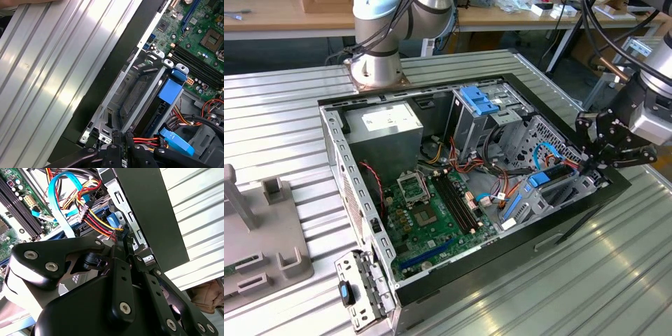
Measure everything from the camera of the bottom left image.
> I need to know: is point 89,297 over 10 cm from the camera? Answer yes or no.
No.
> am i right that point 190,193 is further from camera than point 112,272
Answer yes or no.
Yes.
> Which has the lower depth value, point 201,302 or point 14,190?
Point 14,190.
